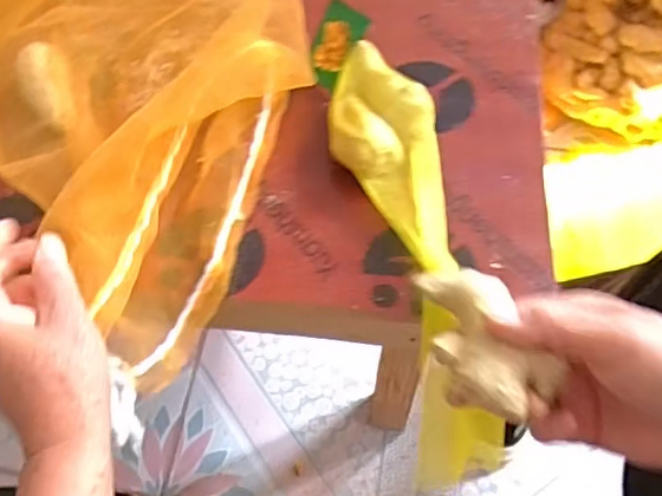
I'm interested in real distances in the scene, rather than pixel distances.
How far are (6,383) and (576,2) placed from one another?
1.004 m

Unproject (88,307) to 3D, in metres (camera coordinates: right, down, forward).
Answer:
(-0.138, 0.034, 0.378)

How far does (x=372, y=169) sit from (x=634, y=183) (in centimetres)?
71.2

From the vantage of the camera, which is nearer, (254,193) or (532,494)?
(254,193)

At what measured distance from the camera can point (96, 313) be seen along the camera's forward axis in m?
0.378

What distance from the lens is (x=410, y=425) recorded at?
0.866 metres

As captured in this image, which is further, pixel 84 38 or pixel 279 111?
pixel 84 38

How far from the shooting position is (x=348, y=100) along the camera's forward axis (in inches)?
18.65

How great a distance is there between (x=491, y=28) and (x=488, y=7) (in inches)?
0.98

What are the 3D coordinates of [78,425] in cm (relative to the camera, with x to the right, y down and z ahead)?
(-12.7, 9.0, 33.6)

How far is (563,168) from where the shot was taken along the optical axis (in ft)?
3.478

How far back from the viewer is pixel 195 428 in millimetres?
867

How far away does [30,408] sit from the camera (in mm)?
332

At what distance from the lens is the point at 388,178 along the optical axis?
1.478ft

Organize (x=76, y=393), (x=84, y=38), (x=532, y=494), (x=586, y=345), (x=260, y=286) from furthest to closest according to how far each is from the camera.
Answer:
(x=532, y=494)
(x=84, y=38)
(x=260, y=286)
(x=76, y=393)
(x=586, y=345)

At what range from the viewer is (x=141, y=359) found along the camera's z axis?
1.332 ft

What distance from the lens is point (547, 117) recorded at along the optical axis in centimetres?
110.4

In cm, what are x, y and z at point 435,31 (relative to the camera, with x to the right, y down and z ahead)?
(8.3, -17.3, 54.7)

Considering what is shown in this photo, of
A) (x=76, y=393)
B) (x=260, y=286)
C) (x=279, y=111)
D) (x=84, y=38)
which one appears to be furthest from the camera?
(x=84, y=38)

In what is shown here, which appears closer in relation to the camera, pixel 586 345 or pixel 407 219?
pixel 586 345

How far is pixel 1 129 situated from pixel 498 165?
346mm

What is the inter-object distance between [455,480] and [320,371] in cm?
21.4

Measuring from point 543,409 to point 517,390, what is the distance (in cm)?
1.8
